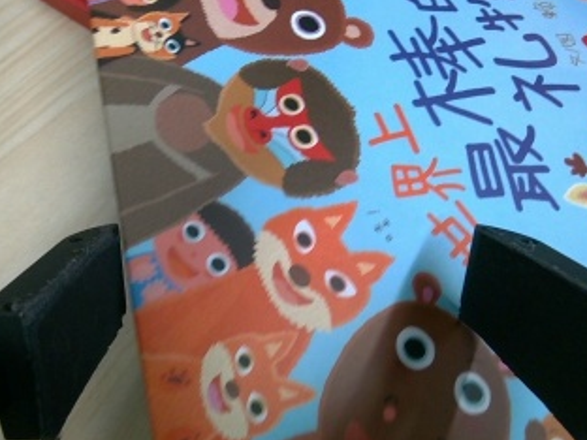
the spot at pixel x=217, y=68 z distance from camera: 113 millimetres
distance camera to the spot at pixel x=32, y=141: 131 millimetres
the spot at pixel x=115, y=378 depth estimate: 113 millimetres
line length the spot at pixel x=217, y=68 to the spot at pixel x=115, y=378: 93 millimetres
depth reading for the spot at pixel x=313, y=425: 77 millimetres
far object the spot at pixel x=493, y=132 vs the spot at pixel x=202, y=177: the spot at pixel x=493, y=132
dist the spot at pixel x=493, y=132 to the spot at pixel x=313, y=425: 101 millimetres
